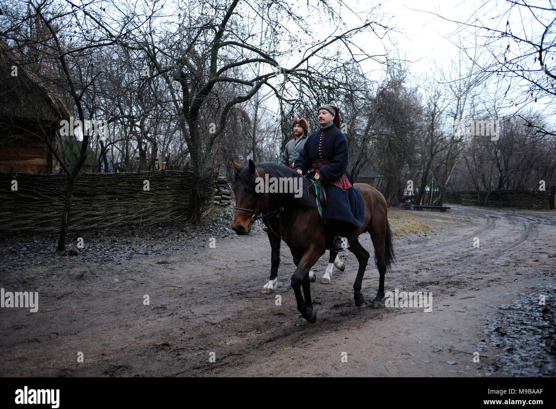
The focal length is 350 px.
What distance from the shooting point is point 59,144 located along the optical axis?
1951 centimetres

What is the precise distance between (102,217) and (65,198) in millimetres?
2271

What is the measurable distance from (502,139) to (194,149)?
2582 centimetres

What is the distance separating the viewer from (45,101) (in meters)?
12.3

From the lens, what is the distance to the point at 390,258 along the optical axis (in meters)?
6.49

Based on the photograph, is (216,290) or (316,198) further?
(216,290)

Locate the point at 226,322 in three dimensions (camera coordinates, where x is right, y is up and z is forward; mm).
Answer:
(-717, -1636, 4788)

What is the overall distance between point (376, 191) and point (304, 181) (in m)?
2.25

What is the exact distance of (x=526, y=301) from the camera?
5371 millimetres

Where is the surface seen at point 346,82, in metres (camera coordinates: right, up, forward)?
(2.14, 3.78, 10.75)

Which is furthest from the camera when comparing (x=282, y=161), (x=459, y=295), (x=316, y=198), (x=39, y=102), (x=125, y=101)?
(x=39, y=102)

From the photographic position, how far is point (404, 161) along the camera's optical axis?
20279mm

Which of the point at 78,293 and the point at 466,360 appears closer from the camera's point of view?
the point at 466,360

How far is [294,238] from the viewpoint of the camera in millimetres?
4723

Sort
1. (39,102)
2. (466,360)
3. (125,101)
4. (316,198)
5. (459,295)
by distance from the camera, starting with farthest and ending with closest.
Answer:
(39,102)
(125,101)
(459,295)
(316,198)
(466,360)

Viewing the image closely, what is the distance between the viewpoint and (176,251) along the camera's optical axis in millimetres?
9522

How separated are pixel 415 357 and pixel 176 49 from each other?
8.16 m

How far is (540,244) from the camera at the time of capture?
1166 cm

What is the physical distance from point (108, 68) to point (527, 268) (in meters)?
14.2

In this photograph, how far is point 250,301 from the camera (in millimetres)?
5780

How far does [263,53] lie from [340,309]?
7.87 metres

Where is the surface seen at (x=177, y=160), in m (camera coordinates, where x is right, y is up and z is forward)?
(-5.96, 2.62, 20.61)

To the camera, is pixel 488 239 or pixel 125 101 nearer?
pixel 125 101
